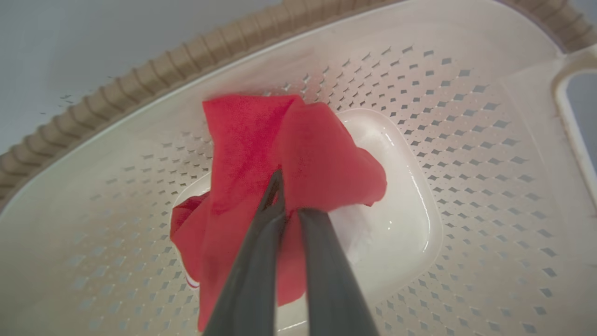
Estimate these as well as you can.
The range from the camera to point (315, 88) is 0.144 m.
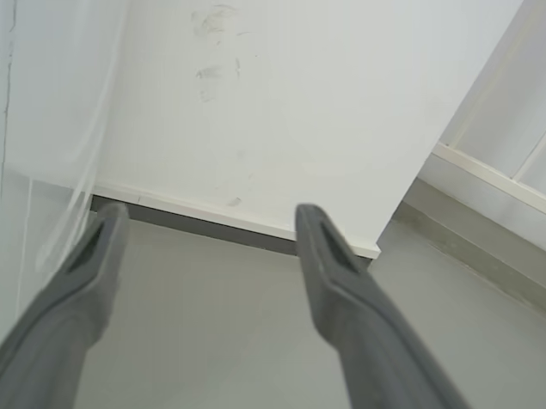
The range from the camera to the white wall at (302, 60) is 0.824 m.
